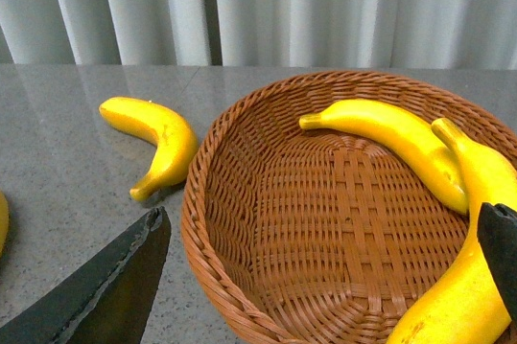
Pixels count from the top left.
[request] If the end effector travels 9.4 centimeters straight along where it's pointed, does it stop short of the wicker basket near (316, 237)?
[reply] Yes.
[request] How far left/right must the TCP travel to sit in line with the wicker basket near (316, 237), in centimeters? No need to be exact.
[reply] Right: 2 centimeters.
